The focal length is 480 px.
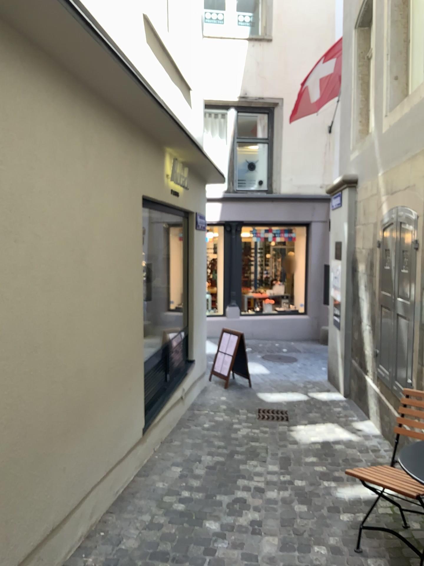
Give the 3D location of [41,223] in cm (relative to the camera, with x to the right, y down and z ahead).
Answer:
(-79, -27, 220)

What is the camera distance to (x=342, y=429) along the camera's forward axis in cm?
495

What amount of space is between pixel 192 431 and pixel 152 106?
125 inches

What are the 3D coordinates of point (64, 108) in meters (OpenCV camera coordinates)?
(-0.75, -0.87, 2.41)

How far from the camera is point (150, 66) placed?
4016 mm

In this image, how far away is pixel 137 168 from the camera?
362 centimetres

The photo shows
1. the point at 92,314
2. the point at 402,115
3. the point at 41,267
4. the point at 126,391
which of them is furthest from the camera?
the point at 402,115

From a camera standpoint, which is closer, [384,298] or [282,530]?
[282,530]

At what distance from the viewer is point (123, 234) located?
10.9ft

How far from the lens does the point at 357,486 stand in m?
3.49

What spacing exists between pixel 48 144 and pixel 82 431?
1563mm

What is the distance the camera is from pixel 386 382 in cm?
462

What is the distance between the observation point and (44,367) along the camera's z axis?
2252 millimetres

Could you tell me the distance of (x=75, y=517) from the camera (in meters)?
2.62

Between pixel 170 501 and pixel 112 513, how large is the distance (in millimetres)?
406

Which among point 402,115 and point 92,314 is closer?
point 92,314

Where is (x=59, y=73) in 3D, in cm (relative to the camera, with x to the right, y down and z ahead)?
(-76, -103, 235)

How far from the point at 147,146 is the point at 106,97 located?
1.10 meters

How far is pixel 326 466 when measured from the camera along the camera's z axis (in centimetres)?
397

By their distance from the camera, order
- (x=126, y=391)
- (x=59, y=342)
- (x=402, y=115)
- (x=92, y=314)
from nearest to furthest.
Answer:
(x=59, y=342)
(x=92, y=314)
(x=126, y=391)
(x=402, y=115)

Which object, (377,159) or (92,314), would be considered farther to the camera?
(377,159)

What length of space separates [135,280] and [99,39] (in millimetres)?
1745

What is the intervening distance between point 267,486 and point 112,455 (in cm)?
120
